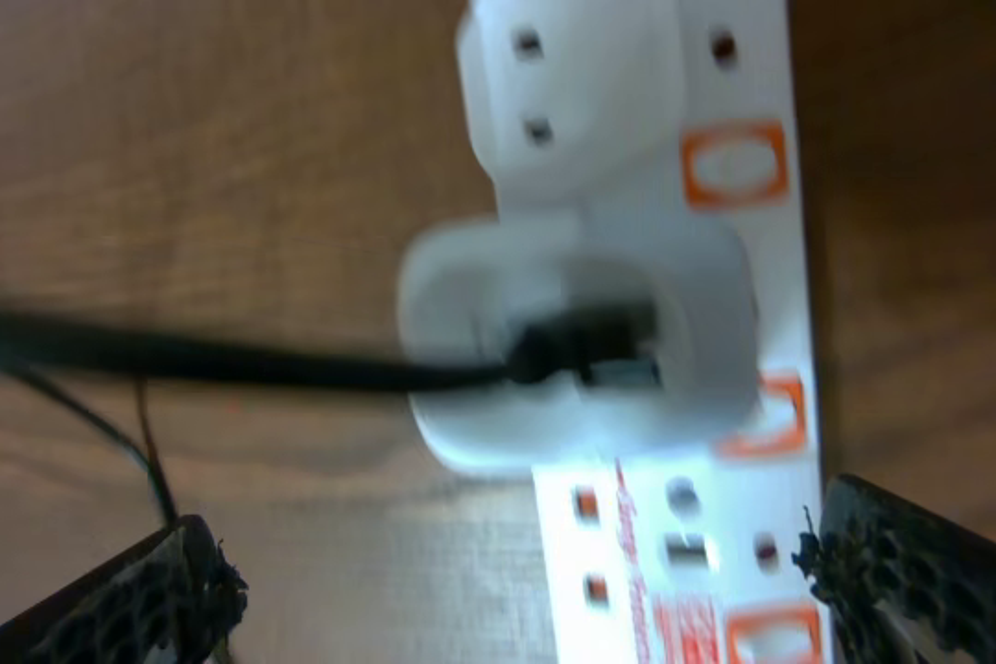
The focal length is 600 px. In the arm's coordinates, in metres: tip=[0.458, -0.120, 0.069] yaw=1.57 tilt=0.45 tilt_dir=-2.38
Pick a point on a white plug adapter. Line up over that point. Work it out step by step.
White plug adapter: at (572, 76)
Spot straight below the gripper: (588, 422)
Gap right in the picture: about 0.001 m
Gap up in the picture: about 0.085 m
Picture right, in the arm's axes = (cos(yaw), sin(yaw)) = (cos(1.57), sin(1.57)) = (0.001, 1.000)
Picture up, in the arm's axes = (-sin(yaw), cos(yaw)) = (-1.000, 0.001)
Move = gap right * picture right + gap up * picture up = 0.001 * (0.001, 1.000) + 0.085 * (-1.000, 0.001) = (-0.085, 0.001) m
Target = tip + move = (0.458, -0.120) + (-0.085, 0.001) = (0.373, -0.119) m
Distance to move = sqrt((-0.085)^2 + 0.001^2) = 0.085 m
Lined up to begin with (within 0.02 m)? 0.085 >= 0.02, so no
